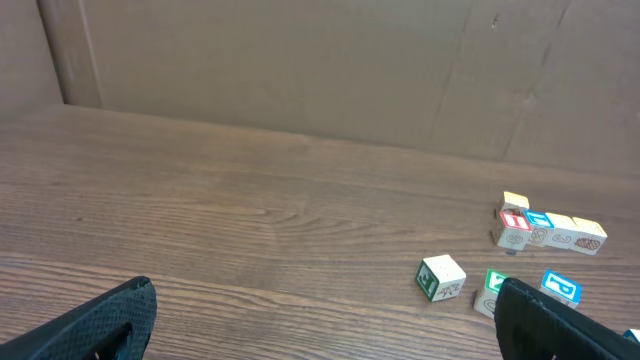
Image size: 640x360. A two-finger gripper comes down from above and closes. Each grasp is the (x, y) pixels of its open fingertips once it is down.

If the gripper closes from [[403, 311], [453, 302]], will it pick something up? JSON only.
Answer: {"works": false, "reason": "finger_hits_object"}

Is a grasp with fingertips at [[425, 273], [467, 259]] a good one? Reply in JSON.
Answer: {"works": false, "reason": "finger_hits_object"}

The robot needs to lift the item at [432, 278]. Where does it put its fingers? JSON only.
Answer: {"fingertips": [[417, 292], [464, 286]]}

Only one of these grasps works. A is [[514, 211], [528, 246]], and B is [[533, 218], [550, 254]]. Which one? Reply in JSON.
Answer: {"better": "B", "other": "too_narrow"}

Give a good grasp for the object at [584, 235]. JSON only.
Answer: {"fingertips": [[495, 204], [552, 247]]}

